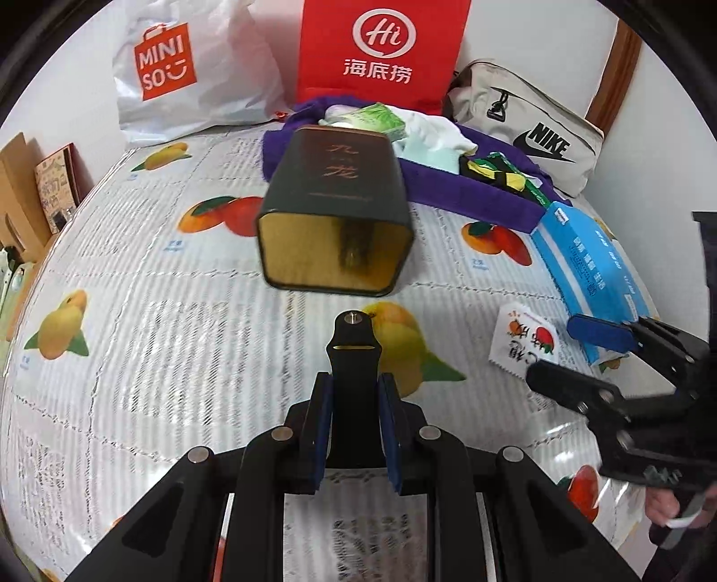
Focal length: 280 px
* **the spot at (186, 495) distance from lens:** 4.9 cm
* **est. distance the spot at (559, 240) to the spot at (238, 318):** 28.8 cm
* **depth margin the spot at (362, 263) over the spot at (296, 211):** 3.0 cm
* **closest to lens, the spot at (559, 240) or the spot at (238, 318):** the spot at (238, 318)
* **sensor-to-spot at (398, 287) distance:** 18.5 cm
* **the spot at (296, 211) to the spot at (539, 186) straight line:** 36.2 cm
